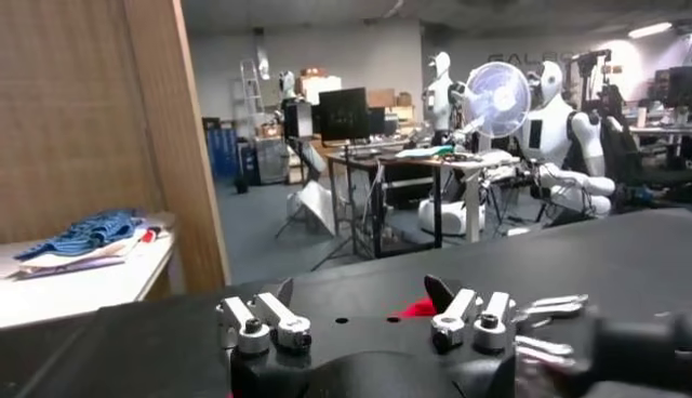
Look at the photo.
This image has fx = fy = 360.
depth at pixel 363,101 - 2234 millimetres
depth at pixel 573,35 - 5874 millimetres
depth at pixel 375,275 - 623 millimetres
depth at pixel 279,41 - 6190 millimetres
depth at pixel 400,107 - 6385 millimetres
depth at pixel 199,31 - 6147 millimetres
